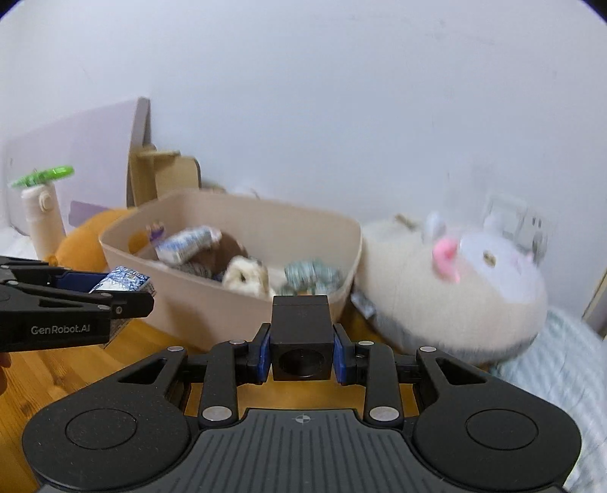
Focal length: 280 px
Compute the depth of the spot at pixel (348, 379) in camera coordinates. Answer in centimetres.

The camera is 9.6cm from the spot at pixel (348, 379).

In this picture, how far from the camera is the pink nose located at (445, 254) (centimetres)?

Roughly 24.8cm from the viewpoint.

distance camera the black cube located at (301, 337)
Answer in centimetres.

The depth is 12.0cm.

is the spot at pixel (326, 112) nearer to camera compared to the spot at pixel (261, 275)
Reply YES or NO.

NO

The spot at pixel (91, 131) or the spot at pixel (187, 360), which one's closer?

The closer one is the spot at pixel (187, 360).

